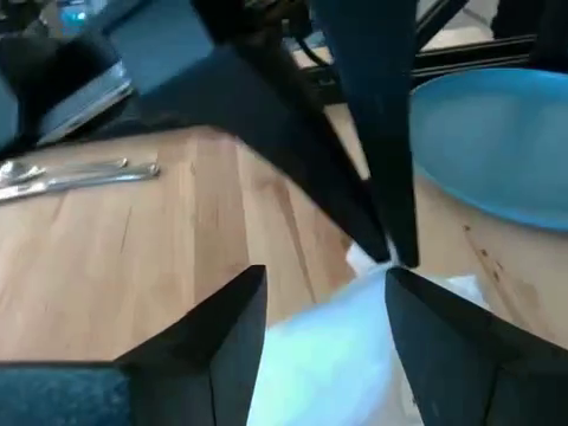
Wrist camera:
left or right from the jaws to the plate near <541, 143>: right
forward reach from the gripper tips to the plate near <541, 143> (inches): 11.3
